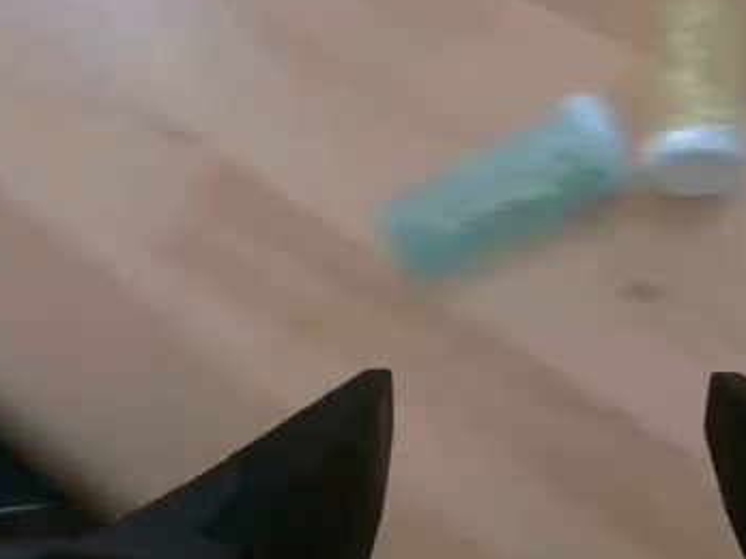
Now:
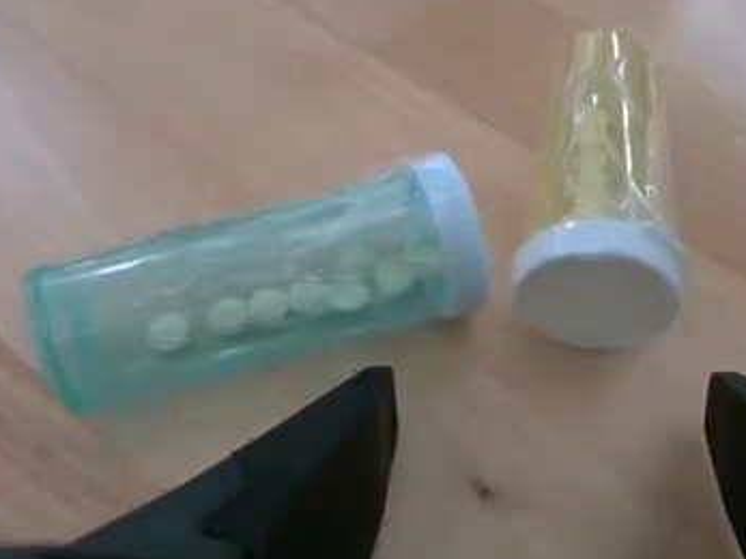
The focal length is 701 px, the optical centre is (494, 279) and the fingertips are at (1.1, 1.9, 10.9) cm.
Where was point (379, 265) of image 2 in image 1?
[561, 169]
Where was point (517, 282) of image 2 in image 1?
[644, 165]
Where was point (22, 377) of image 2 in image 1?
[379, 259]
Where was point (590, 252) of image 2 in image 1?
[685, 149]
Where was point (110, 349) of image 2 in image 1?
[430, 238]
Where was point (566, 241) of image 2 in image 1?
[670, 142]
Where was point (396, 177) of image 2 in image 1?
[564, 118]
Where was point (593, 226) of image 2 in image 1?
[687, 131]
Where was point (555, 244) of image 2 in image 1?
[664, 143]
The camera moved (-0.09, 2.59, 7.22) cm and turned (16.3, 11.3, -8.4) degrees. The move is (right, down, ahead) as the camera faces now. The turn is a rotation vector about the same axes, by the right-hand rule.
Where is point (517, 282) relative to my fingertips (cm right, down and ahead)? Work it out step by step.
Match in image 1: (644, 165)
Lens distortion: small
Corrected for the turn = (644, 165) rotated by (-16.3, -11.3, 8.4) degrees = (503, 379)
Shift in y = 379 - 282 = 97 px
Pixels from centre = 379 - 279 = 100 px
Depth = (focal length · move down - pixels from centre · move ahead) / shift = (701 · 2.59 - 100 · 7.22) / 97 = (1815.59 - 722) / 97 = 1093.59 / 97 = 11.3 cm
Right of the camera = (x - centre x) · depth / focal length = (517 - 494) · 11.3 / 701 = 0.4 cm
Down from the camera = (y - centre y) · depth / focal length = (282 - 279) · 11.3 / 701 = 0.0 cm
Offset = (right, down, depth) - fingertips = (0.4, 0.0, 11.3) - (1.1, 1.9, 10.9) = (-0.7, -1.9, 0.4) cm
Between the fingers? maybe
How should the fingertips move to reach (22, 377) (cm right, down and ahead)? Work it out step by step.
Match in image 1: (379, 259)
Lens distortion: small
Corrected for the turn = (379, 259) rotated by (-16.3, -11.3, 8.4) degrees = (213, 438)
Shift in x = 213 - 22 = 191 px
Pixels from centre = 213 - 494 = -281 px
Depth = (focal length · move right - pixels from centre · move ahead) / shift = (701 · (-0.09) - (-281) · 7.22) / 191 = (-63.09 - (-2028.82)) / 191 = 1965.73 / 191 = 10.3 cm
Right of the camera = (x - centre x) · depth / focal length = (22 - 494) · 10.3 / 701 = -6.9 cm
Down from the camera = (y - centre y) · depth / focal length = (377 - 279) · 10.3 / 701 = 1.4 cm
Offset = (right, down, depth) - fingertips = (-6.9, 1.4, 10.3) - (1.1, 1.9, 10.9) = (-8.0, -0.5, -0.6) cm
Between the fingers? no
